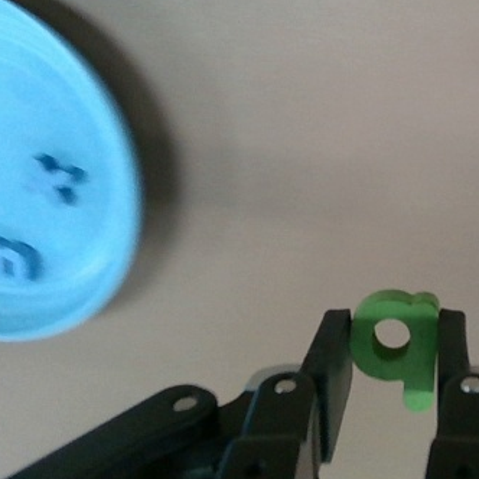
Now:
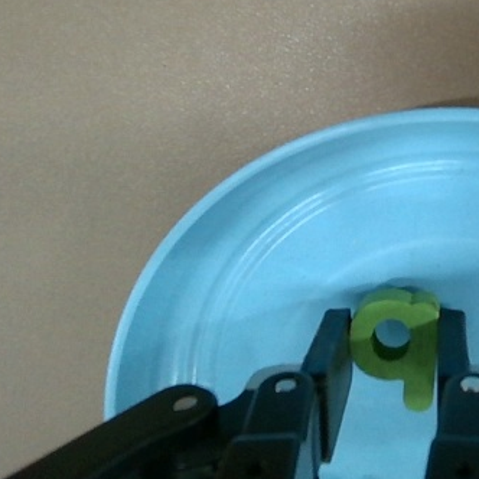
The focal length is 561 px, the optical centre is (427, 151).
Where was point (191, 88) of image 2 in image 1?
out of view
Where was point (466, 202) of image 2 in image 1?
[4, 40]
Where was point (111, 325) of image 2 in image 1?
out of view
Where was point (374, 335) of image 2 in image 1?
moved
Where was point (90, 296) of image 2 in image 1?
out of view
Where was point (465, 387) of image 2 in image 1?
on the gripper
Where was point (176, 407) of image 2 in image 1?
on the gripper
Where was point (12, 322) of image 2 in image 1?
out of view
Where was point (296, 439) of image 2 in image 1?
on the gripper
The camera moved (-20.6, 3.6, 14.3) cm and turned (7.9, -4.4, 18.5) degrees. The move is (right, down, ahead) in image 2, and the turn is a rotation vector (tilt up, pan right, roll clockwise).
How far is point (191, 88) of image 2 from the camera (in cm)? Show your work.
In image 1: out of view, so can't triangulate
Estimated depth ≈ 16.7 cm
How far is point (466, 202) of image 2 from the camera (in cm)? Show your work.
In image 1: (4, 40)
Lens distortion: too large to triangulate
Estimated depth ≈ 15.8 cm
